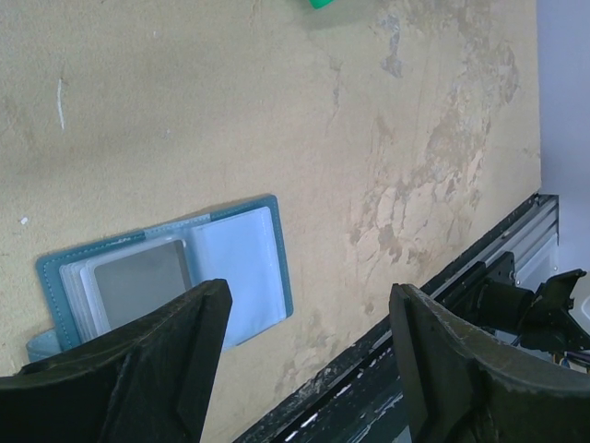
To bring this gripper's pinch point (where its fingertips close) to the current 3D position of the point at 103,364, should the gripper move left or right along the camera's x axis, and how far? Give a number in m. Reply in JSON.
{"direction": "left", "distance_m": 0.040}

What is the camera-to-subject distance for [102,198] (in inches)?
9.51

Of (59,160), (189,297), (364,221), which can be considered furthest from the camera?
(364,221)

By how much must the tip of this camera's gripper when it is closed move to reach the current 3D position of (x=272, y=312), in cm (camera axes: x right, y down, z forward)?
(-2.2, 4.6, 16.5)

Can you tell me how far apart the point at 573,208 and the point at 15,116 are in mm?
777

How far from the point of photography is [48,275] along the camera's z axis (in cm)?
22.7

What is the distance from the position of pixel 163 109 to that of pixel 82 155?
0.180ft

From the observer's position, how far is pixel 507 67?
522mm

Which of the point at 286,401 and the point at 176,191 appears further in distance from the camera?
the point at 286,401

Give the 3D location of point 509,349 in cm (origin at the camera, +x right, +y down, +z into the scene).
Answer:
(4.6, 2.7, 8.1)

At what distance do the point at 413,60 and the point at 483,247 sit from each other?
28.9 centimetres

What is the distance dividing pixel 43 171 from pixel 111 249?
0.178ft

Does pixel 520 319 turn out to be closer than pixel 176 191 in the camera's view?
No

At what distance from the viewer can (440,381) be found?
0.085 m

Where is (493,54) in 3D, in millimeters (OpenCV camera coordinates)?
(258, -216, 495)

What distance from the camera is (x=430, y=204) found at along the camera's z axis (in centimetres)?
44.7

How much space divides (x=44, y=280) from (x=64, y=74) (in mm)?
111

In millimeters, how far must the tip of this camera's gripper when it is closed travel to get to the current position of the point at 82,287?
147

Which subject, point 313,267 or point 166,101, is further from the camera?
point 313,267

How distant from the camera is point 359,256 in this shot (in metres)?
0.383

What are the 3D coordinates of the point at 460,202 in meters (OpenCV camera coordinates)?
(0.210, -0.024, 0.488)

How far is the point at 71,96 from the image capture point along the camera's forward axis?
8.89 inches

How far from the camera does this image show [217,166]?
0.926 ft

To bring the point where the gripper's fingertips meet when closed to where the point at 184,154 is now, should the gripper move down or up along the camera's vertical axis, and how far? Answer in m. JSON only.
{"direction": "up", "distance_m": 0.069}

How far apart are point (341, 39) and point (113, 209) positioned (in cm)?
22.8

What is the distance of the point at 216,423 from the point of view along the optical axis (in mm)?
308

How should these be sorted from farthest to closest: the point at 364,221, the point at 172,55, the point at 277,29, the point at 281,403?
the point at 364,221
the point at 281,403
the point at 277,29
the point at 172,55
